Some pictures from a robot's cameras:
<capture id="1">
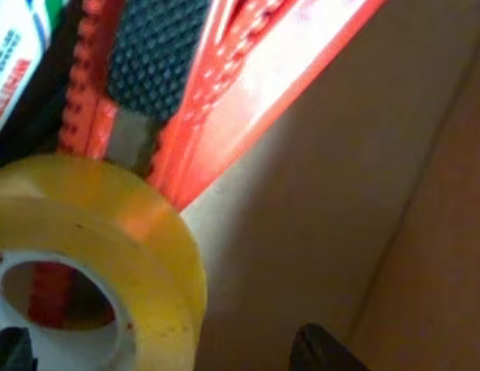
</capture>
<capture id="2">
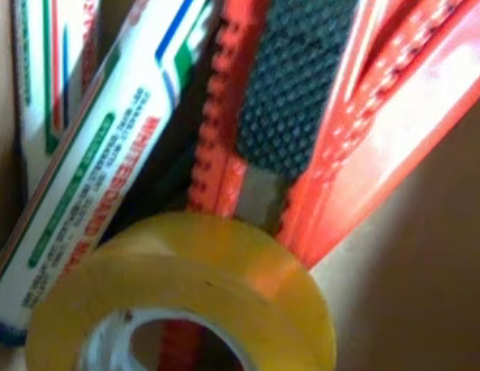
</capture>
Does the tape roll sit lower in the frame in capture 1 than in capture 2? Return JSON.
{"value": "no"}
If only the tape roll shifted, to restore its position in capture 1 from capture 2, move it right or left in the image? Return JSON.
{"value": "left"}
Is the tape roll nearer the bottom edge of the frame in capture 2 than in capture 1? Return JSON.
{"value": "yes"}
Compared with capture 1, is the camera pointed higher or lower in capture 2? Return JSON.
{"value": "higher"}
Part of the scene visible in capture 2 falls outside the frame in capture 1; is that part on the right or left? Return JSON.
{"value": "left"}
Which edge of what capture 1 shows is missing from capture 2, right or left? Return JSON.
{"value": "right"}
